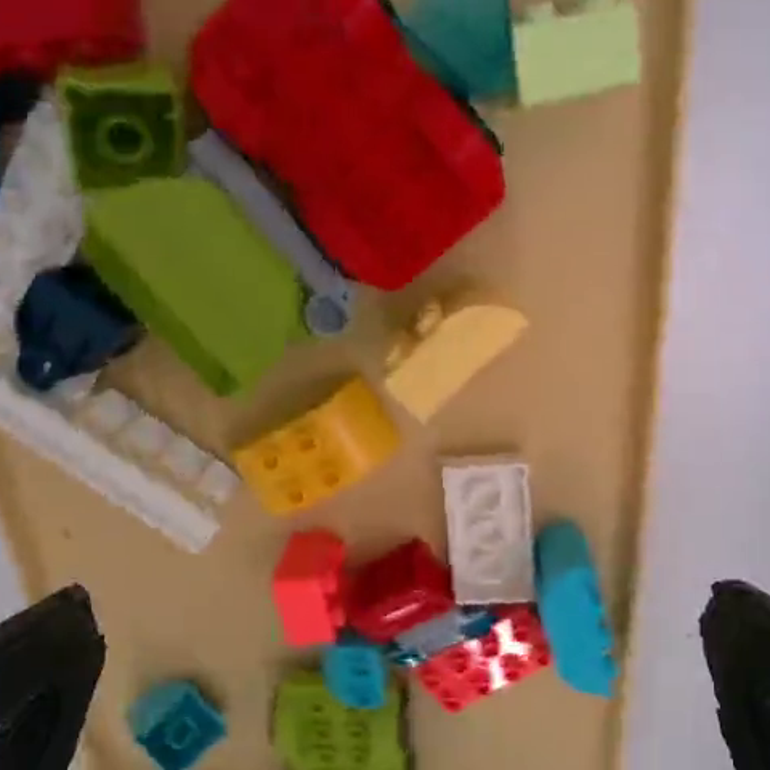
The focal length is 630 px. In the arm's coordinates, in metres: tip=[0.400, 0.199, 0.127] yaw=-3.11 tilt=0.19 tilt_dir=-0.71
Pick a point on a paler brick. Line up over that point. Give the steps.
Paler brick: at (454, 355)
Spot straight below the gripper: (451, 383)
Gap right in the image ≈ 0.000 m
Gap up in the image ≈ 0.010 m
Image right, in the arm's axes = (cos(yaw), sin(yaw)) = (cos(-3.11), sin(-3.11)) = (-1.000, -0.032)
Image up, in the arm's axes = (-sin(yaw), cos(yaw)) = (0.032, -1.000)
Move = gap right × image right + gap up × image up = 0.000 × (-1.000, -0.032) + 0.010 × (0.032, -1.000) = (0.000, -0.010) m
Goal = tip + move = (0.400, 0.199) + (0.000, -0.010) = (0.400, 0.189) m
Length of the move = √(0.000² + (-0.010)²) = 0.010 m
Lined up already (within 0.02 m)? 0.010 < 0.02, so yes
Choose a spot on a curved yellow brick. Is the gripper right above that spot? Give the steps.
Curved yellow brick: at (315, 449)
Spot straight below the gripper: (451, 383)
Gap right in the image ≈ -0.050 m
Gap up in the image ≈ -0.030 m
Image right, in the arm's axes = (cos(yaw), sin(yaw)) = (cos(-3.11), sin(-3.11)) = (-1.000, -0.032)
Image up, in the arm's axes = (-sin(yaw), cos(yaw)) = (0.032, -1.000)
Move = gap right × image right + gap up × image up = -0.050 × (-1.000, -0.032) + (-0.030) × (0.032, -1.000) = (0.049, 0.032) m
Goal = tip + move = (0.400, 0.199) + (0.049, 0.032) = (0.449, 0.231) m
Length of the move = √(0.049² + 0.032²) = 0.059 m
Lined up (within 0.02 m)? 0.059 ≥ 0.02, so no
